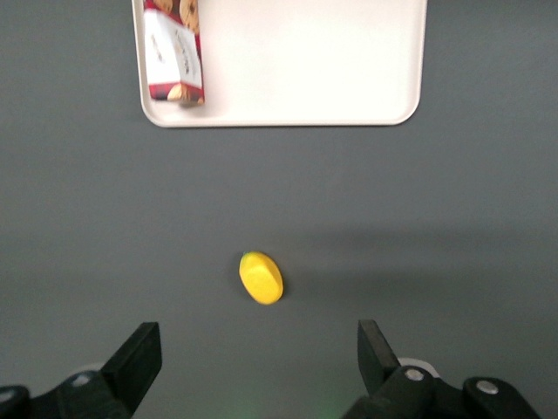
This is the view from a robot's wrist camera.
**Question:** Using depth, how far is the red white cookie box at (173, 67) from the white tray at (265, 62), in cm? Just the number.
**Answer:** 12.3

